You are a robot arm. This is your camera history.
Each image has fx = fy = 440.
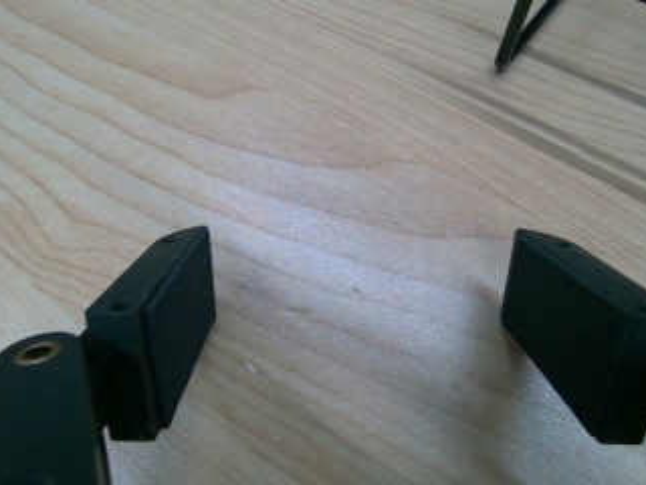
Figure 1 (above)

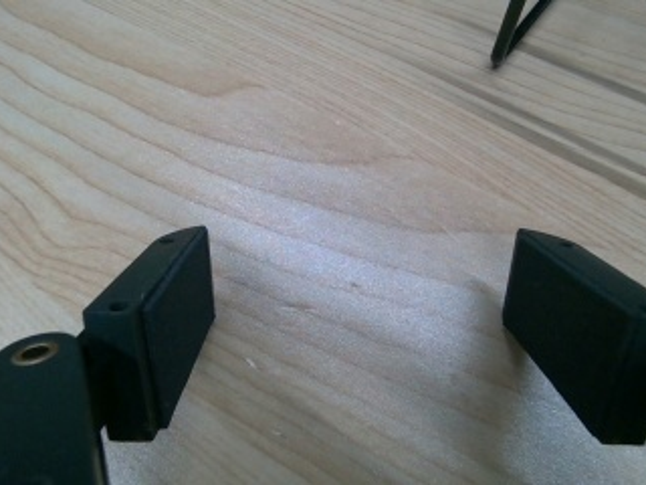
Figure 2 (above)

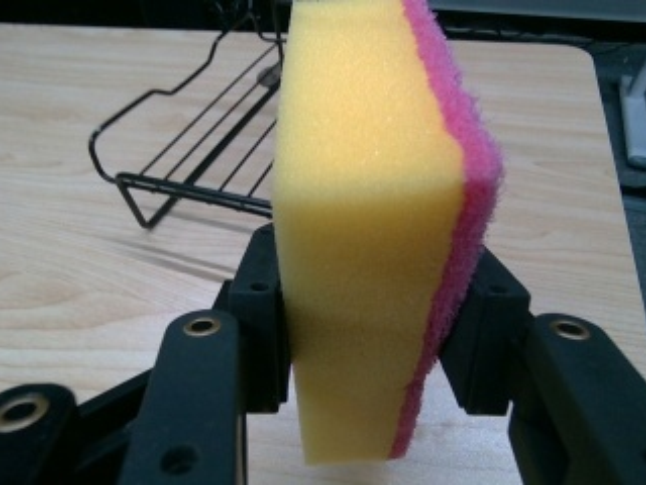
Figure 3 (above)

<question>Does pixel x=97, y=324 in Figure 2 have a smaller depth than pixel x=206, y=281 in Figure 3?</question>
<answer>Yes</answer>
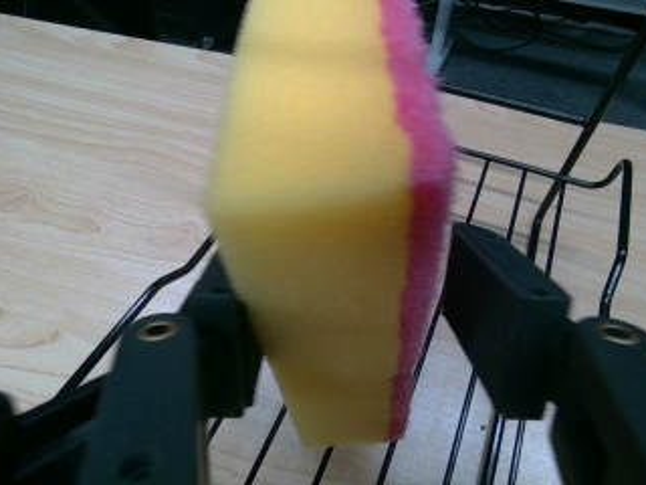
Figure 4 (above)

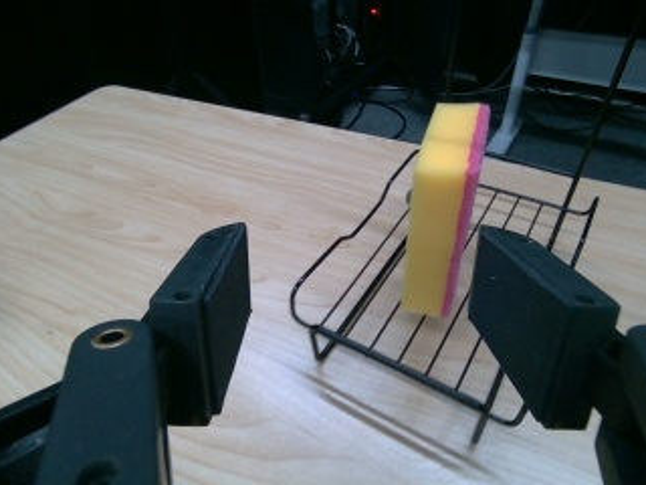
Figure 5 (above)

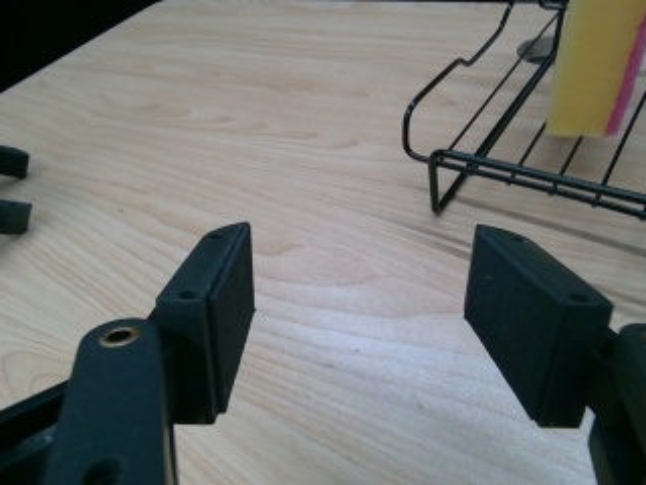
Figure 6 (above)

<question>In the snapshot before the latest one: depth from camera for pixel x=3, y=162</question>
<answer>About 0.533 m</answer>
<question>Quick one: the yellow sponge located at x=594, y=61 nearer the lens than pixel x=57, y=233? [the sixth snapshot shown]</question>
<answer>Yes</answer>
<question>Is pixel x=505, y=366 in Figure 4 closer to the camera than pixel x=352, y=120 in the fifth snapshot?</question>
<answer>Yes</answer>
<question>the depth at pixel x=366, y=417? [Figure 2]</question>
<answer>About 0.094 m</answer>
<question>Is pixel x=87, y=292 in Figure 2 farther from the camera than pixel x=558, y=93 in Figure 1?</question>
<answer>No</answer>
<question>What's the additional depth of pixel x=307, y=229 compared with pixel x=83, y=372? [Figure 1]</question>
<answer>About 0.059 m</answer>
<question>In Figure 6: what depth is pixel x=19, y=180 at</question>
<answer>About 0.364 m</answer>
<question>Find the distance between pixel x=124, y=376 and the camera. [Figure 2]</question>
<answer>About 0.064 m</answer>
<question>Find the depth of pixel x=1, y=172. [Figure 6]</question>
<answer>About 0.353 m</answer>
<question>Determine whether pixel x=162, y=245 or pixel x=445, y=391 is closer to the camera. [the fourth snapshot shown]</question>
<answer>Pixel x=445, y=391</answer>
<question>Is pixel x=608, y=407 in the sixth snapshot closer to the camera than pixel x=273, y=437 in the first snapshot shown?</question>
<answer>Yes</answer>
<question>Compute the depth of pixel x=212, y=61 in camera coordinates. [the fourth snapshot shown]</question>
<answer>About 0.332 m</answer>
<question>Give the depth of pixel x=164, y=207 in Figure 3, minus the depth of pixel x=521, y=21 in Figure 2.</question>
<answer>0.121 m</answer>
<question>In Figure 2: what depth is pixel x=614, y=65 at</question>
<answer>About 0.145 m</answer>
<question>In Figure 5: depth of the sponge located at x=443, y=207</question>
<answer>About 0.214 m</answer>
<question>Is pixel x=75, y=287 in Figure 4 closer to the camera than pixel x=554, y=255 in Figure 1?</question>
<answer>No</answer>
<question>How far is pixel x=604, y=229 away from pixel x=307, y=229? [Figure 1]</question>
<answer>About 0.079 m</answer>
